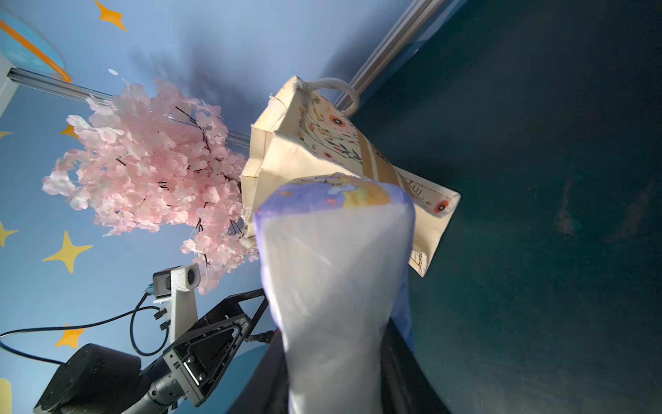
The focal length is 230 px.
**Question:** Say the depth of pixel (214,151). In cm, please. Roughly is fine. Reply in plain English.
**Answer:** Pixel (214,151) is at a depth of 63 centimeters.

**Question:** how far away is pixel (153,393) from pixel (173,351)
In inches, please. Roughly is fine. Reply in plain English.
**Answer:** The vector from pixel (173,351) to pixel (153,393) has a length of 3 inches.

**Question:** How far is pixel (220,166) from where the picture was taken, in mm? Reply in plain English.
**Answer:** Measured from the camera, pixel (220,166) is 649 millimeters away.

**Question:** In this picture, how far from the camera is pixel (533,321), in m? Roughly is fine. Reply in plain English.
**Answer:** The z-distance from the camera to pixel (533,321) is 0.25 meters.

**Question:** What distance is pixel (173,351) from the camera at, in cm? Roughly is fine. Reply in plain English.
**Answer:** The range from the camera to pixel (173,351) is 27 centimeters.

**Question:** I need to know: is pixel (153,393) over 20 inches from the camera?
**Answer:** No

